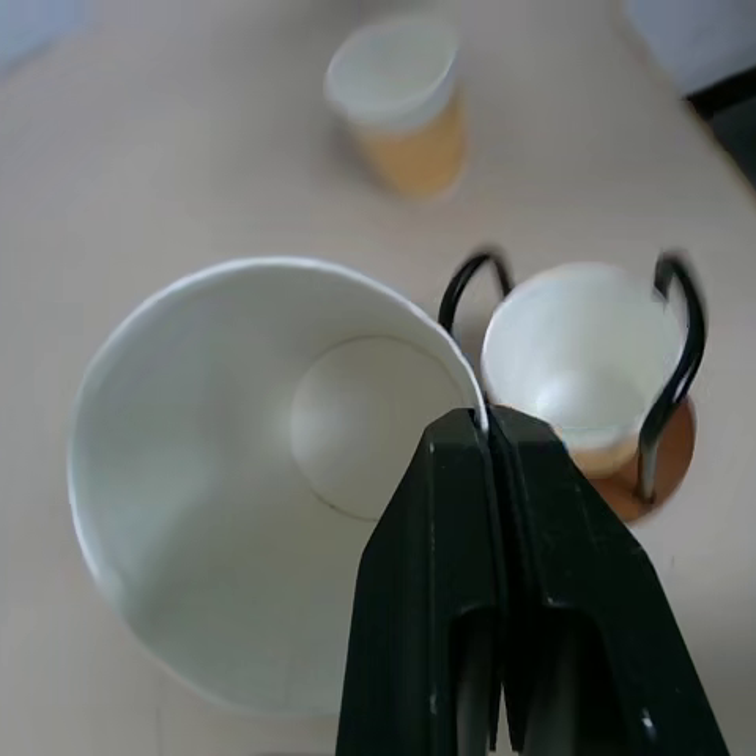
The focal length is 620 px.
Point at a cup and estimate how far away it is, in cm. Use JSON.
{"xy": [391, 74], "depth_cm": 32.9}
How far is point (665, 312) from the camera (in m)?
0.237
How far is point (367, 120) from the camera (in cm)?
33.0
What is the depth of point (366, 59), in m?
0.334
